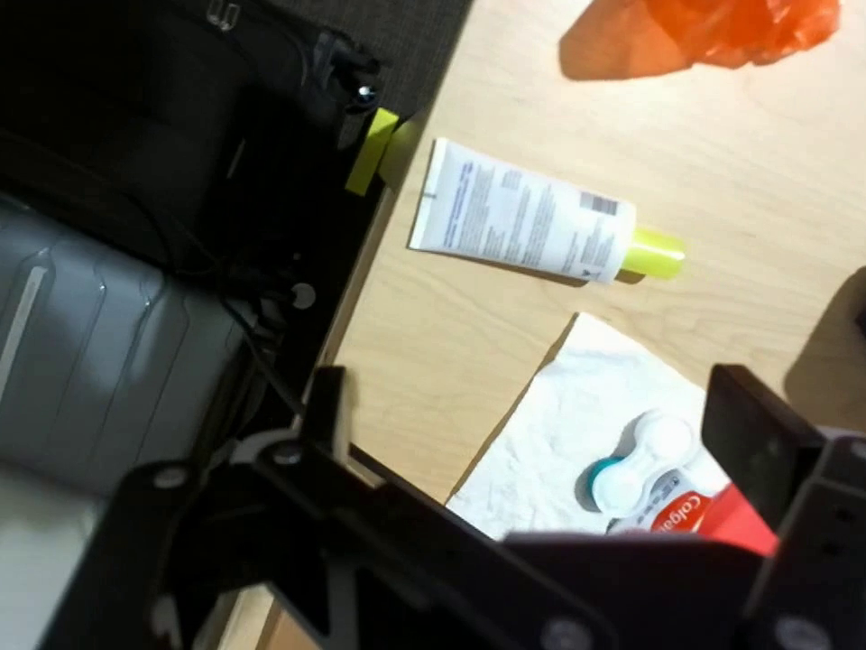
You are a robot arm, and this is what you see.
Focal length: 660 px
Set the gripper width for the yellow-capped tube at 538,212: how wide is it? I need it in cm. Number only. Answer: 4.4
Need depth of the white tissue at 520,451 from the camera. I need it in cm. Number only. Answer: 35.3
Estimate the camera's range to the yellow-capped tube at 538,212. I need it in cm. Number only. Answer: 30.5
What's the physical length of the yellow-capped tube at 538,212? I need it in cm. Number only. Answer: 12.7
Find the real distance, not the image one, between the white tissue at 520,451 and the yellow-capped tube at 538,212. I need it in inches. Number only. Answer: 5.1
